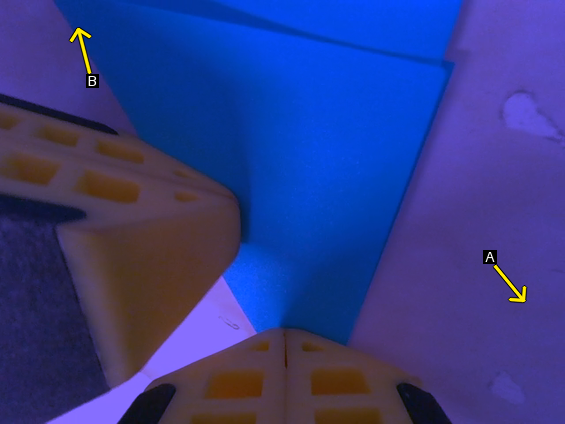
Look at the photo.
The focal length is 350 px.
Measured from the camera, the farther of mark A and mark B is mark B.
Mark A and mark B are 5 in apart.
